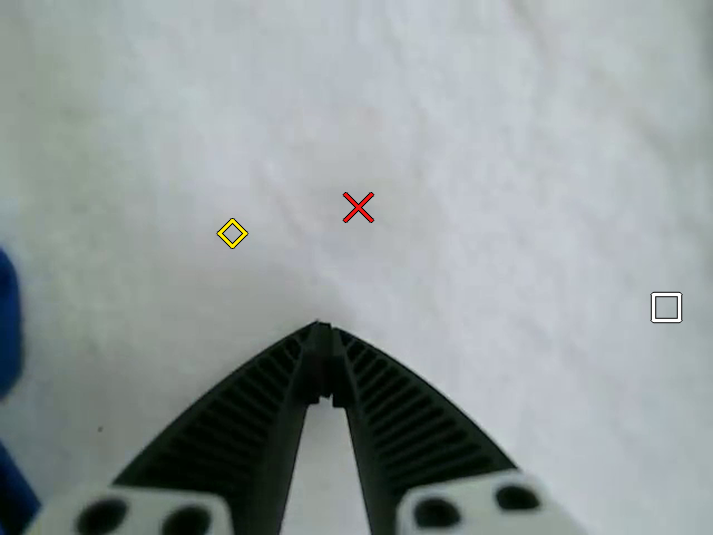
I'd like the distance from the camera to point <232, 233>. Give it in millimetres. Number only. 119
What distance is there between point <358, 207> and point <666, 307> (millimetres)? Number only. 72
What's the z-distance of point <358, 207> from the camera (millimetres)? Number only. 115
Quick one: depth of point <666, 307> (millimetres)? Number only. 113
